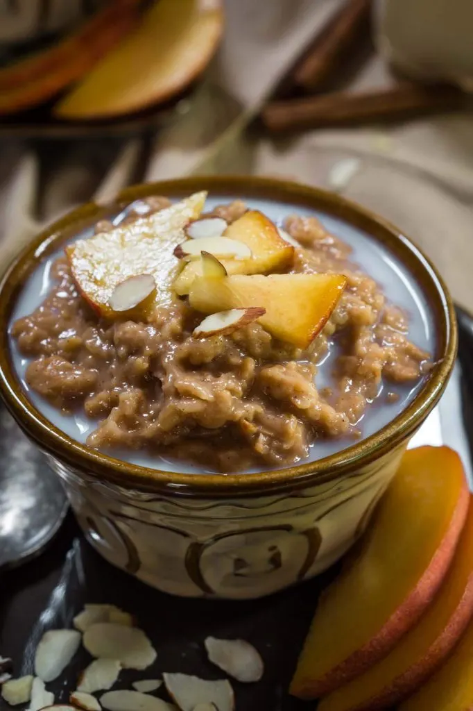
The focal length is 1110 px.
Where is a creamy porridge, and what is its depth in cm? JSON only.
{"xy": [229, 360], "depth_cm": 23.3}
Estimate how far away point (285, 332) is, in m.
0.237
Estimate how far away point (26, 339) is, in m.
0.253
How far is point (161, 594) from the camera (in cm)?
27.4
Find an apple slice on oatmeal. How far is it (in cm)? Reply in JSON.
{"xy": [275, 298], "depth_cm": 24.0}
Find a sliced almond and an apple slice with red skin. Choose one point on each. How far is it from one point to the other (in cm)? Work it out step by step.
Sliced almond: pixel (213, 248), depth ≈ 25.1 cm
Apple slice with red skin: pixel (386, 572), depth ≈ 25.8 cm
Gap in the image plane ≈ 8.5 cm
Depth gap = 25.8 − 25.1 = 0.7 cm
Total distance = √(gap in the image plane² + depth gap²) = √(8.5² + 0.7²) = 8.5 cm
